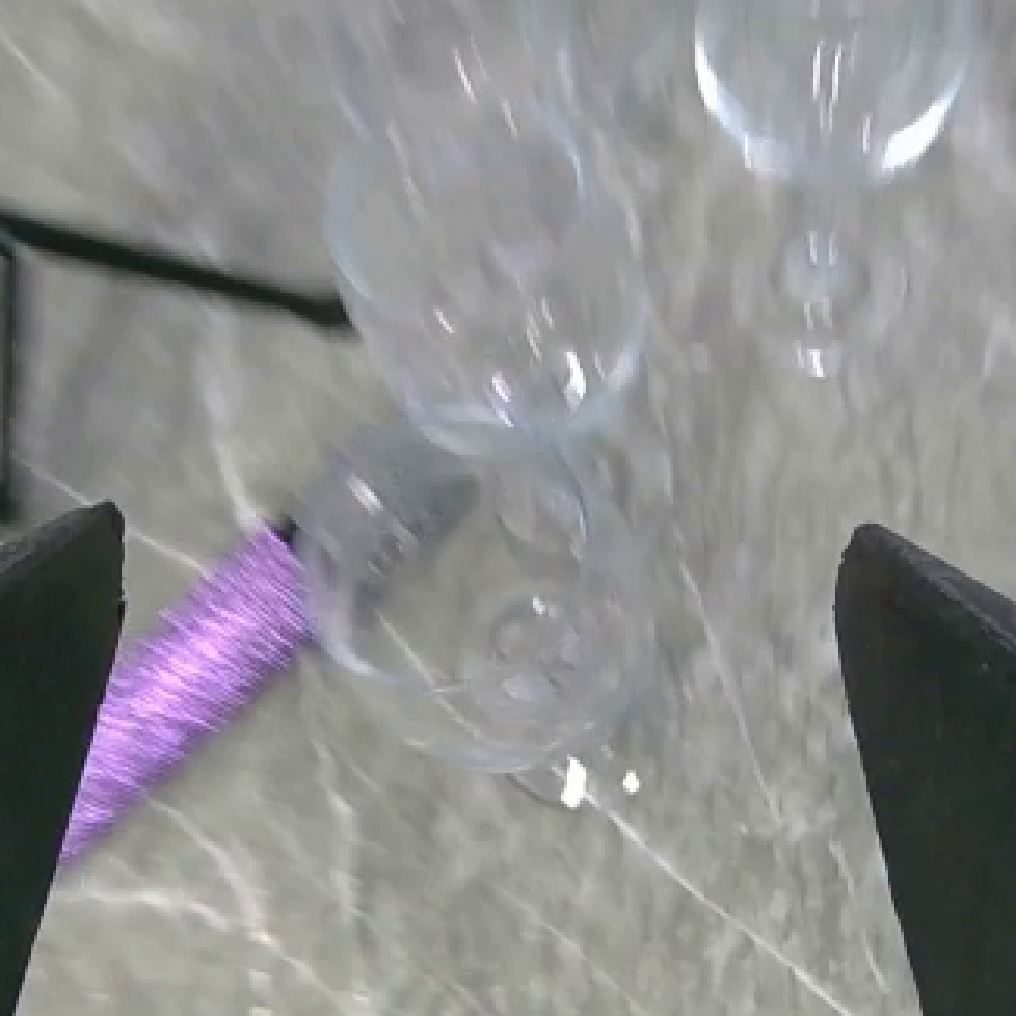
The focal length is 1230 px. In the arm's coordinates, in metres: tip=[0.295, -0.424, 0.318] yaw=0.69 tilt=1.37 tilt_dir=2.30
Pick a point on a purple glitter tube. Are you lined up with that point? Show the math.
Purple glitter tube: at (213, 649)
Where the gripper would land if lowered vertically: (683, 862)
Error right in the picture ≈ -0.158 m
Error up in the picture ≈ 0.067 m
Picture right, in the arm's axes = (cos(yaw), sin(yaw)) = (cos(0.69), sin(0.69)) = (0.771, 0.637)
Picture up, in the arm's axes = (-sin(yaw), cos(yaw)) = (-0.637, 0.771)
Move = error right × picture right + error up × picture up = -0.158 × (0.771, 0.637) + 0.067 × (-0.637, 0.771) = (-0.164, -0.049) m
Target = tip + move = (0.295, -0.424) + (-0.164, -0.049) = (0.131, -0.473) m
Distance to move = √((-0.164)² + (-0.049)²) = 0.171 m
Lined up (within 0.02 m)? 0.171 ≥ 0.02, so no
